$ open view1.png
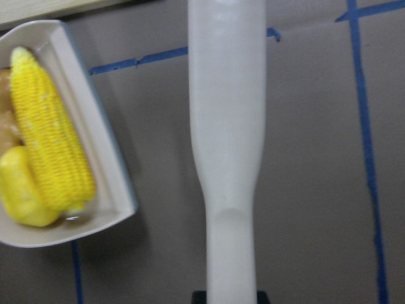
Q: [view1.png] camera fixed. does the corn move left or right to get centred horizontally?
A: Right.
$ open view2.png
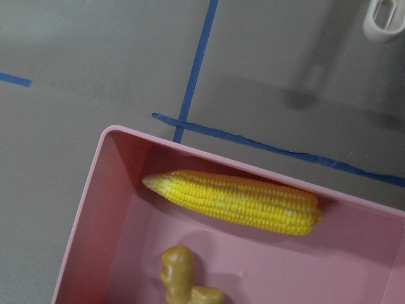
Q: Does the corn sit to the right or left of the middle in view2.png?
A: Right.
